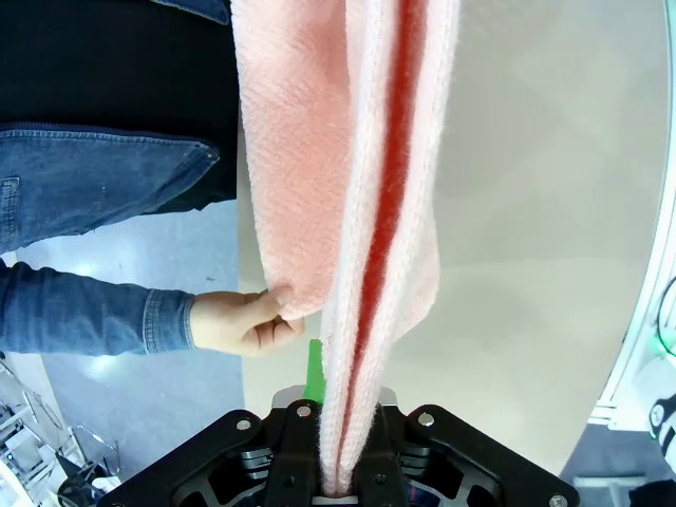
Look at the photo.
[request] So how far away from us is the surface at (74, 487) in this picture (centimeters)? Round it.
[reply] 209 cm
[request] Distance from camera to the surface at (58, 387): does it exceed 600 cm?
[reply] No
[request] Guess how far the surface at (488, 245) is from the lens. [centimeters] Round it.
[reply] 46 cm
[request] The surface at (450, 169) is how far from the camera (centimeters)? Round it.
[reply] 45 cm
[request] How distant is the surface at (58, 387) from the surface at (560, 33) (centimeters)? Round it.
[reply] 381 cm
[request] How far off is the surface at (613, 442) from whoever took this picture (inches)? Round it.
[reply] 56 in
